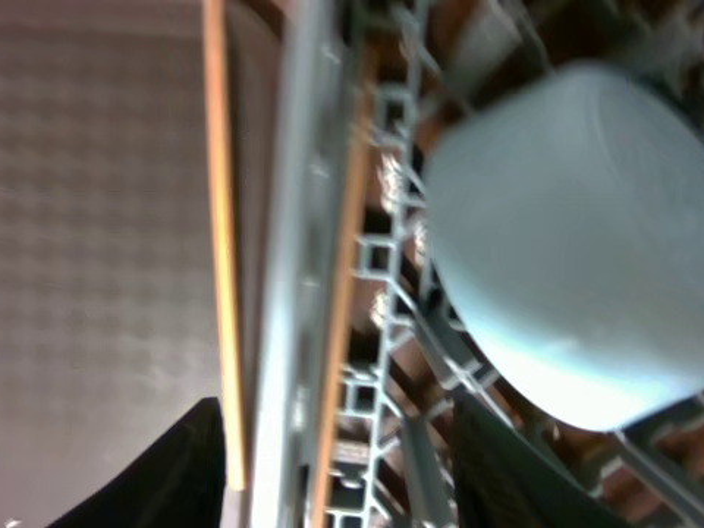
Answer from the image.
Estimate the depth separation of the surface at (x=355, y=434) relative to the surface at (x=600, y=84). Report lengths in millimetres.
=> About 106 millimetres further away.
Estimate the depth separation of the surface at (x=440, y=339) relative to the surface at (x=528, y=475). Report lengths in millimetres.
=> About 157 millimetres further away.
Estimate the depth separation of the surface at (x=693, y=85) relative to the surface at (x=455, y=210). Report lengths in millimetres.
=> About 66 millimetres further away.
Where along the depth axis is the surface at (x=524, y=286), counting from the camera, in millimetres?
=> I'd say 127 millimetres.
